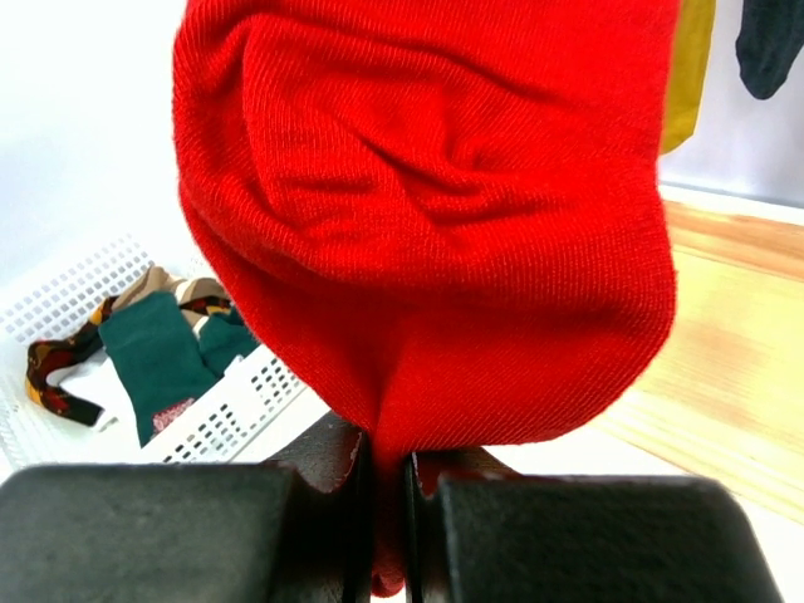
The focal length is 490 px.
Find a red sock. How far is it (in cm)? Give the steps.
Location: (420, 200)
Edge pixels: (196, 238), (667, 238)
Span in pixels = 667 − 196 = 471 px
Real span ≈ 7.3 cm
Distance from the camera = focal length × real span ÷ span in pixels = 490 × 7.3 ÷ 471 = 7.6 cm
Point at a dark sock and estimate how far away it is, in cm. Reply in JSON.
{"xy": [771, 30], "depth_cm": 35.8}
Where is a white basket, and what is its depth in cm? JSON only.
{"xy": [48, 307], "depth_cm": 53.8}
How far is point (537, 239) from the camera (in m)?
0.073
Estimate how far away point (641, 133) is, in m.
0.071
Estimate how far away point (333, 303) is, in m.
0.087
